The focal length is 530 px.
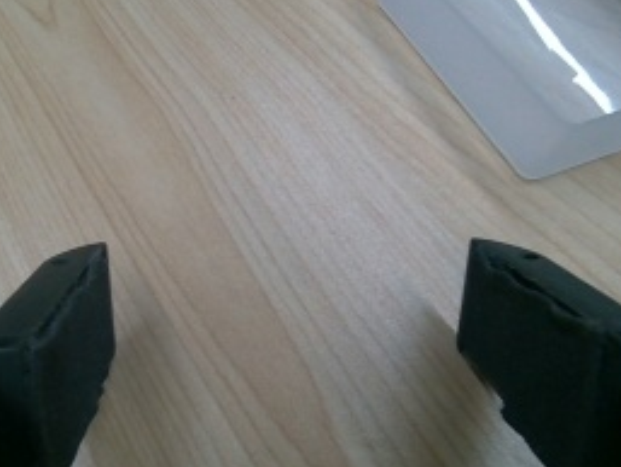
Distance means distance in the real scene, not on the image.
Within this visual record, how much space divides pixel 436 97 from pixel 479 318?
0.07 metres

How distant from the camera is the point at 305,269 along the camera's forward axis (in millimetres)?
112

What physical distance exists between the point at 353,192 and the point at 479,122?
0.04 metres

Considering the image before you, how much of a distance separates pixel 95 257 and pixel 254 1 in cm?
10.6

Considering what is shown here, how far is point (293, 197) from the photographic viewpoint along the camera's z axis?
122 mm

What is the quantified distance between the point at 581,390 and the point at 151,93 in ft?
0.37

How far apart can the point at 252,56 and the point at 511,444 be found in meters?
0.11

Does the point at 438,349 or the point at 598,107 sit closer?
the point at 438,349

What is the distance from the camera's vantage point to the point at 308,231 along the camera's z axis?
0.385 ft

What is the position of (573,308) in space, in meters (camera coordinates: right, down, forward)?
(0.033, 0.009, 0.070)

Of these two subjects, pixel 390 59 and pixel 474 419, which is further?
pixel 390 59

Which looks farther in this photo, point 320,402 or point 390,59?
point 390,59

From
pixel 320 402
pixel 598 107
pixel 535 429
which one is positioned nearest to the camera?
pixel 535 429

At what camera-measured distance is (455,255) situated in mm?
119

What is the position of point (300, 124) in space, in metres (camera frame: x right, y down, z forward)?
(-0.003, -0.027, 0.133)

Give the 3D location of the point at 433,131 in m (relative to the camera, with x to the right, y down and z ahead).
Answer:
(0.030, -0.025, 0.137)

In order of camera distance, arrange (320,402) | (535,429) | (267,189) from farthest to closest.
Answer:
(267,189) → (320,402) → (535,429)

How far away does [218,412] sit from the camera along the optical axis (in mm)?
95

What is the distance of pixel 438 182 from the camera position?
0.422ft

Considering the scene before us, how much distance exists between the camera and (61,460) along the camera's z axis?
6.4cm

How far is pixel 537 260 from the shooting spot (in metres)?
0.09

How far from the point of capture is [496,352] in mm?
83

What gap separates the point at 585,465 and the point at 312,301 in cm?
5.4
